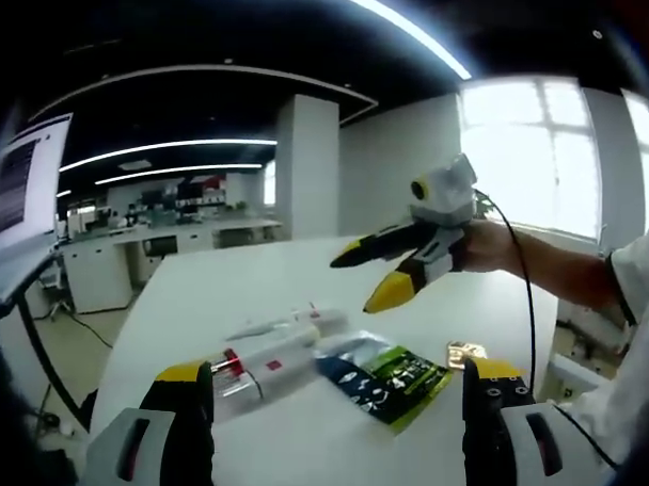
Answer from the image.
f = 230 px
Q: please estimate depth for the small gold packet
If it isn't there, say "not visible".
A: around 25 cm
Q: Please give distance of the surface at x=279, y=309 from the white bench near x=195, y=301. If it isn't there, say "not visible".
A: around 20 cm
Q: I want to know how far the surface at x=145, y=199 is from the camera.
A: around 390 cm
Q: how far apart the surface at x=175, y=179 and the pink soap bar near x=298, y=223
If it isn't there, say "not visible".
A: not visible
